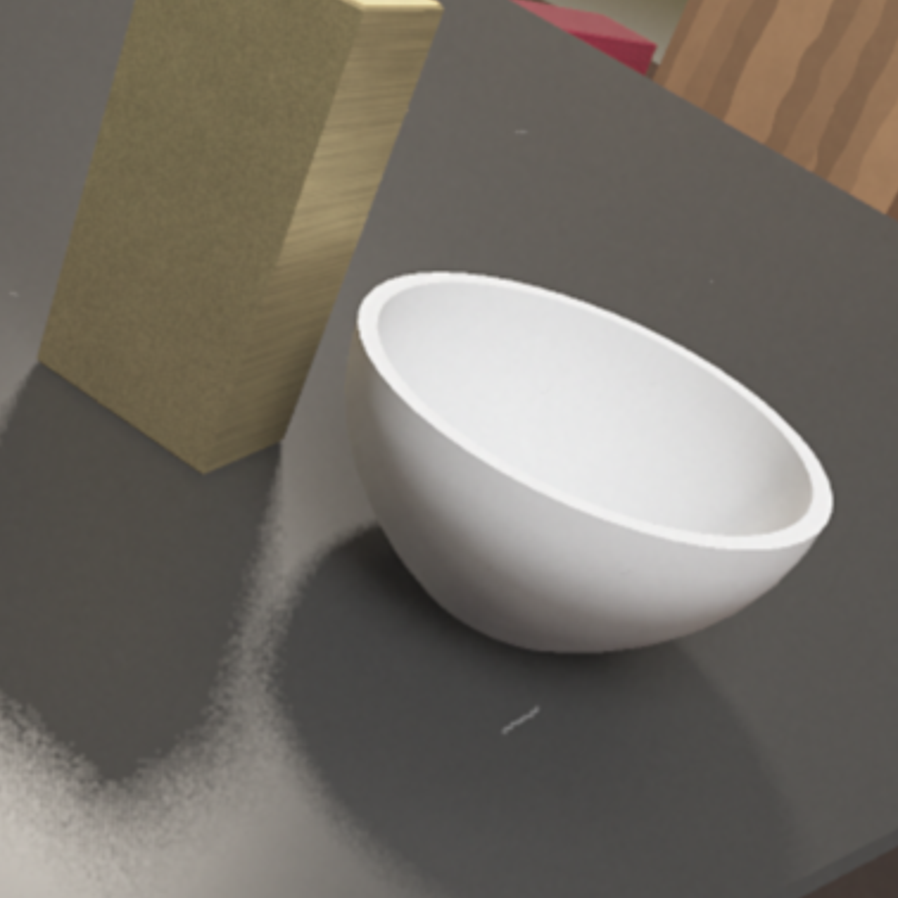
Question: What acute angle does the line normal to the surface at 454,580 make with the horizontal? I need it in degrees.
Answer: 37°.

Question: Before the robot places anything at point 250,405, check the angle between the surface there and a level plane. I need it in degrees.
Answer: 90°.

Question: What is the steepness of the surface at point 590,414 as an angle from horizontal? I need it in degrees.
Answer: 63°.

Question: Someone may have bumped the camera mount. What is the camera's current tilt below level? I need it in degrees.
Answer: 26°.

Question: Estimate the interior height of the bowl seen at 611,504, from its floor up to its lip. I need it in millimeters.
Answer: 44 millimeters.

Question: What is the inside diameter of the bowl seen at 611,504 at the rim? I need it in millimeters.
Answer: 89 millimeters.

